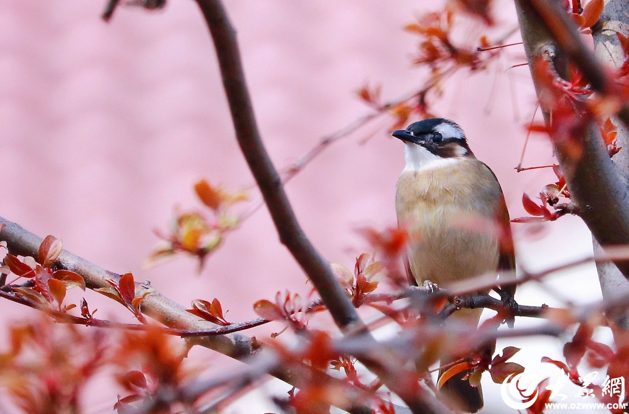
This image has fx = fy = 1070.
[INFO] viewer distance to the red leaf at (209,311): 66 centimeters
